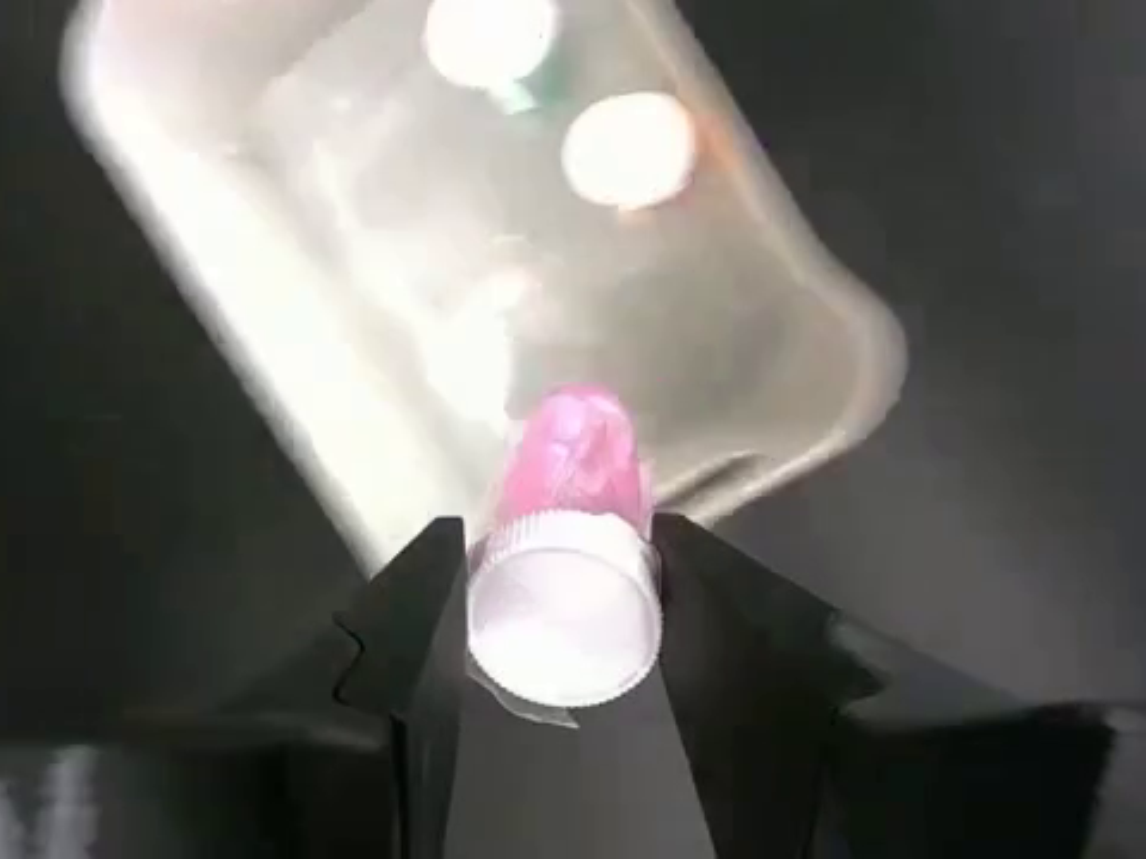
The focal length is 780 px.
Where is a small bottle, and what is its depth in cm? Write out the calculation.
Pixel: (564, 612)
Edge pixels: (483, 547), (650, 547)
Size in the image = 650 - 483 = 167 px
Real size ≈ 2.1 cm
Depth = focal length * real size / size in the image = 780 * 2.1 / 167 = 9.8 cm
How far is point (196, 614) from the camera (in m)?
0.318
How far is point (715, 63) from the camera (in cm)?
25.0
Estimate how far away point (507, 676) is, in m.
0.099
